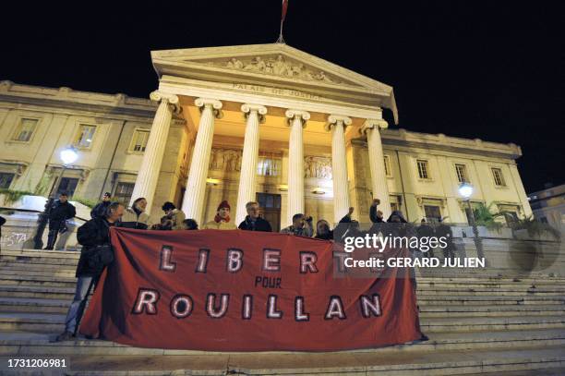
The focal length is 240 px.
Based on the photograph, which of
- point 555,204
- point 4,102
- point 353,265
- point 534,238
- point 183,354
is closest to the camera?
point 183,354

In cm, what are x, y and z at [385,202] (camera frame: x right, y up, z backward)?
(566, -81, -1345)

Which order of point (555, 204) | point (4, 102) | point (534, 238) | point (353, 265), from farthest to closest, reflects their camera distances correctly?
point (555, 204)
point (4, 102)
point (534, 238)
point (353, 265)

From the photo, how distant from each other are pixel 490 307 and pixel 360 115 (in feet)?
40.3

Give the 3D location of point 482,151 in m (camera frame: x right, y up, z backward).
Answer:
(17.88, 3.22, -21.88)

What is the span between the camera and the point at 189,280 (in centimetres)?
356

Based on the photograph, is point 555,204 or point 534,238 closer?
point 534,238

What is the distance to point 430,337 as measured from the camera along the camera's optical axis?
4109 mm

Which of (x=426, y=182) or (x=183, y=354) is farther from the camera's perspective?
(x=426, y=182)

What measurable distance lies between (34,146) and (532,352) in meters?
24.4

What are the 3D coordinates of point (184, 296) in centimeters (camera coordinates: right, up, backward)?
(-139, -153, -346)

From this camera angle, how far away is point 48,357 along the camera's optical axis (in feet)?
9.74

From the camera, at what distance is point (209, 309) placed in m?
3.41

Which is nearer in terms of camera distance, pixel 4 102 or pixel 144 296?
pixel 144 296

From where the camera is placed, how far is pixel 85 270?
3.43 meters

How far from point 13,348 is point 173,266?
215 cm

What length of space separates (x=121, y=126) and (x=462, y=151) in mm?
27855

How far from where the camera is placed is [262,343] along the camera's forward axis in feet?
10.9

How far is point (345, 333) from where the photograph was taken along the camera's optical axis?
11.7 feet

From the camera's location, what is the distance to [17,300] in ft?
14.9

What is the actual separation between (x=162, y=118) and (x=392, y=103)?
14.4 meters

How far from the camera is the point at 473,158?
21.6m

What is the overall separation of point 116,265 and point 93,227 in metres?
0.65
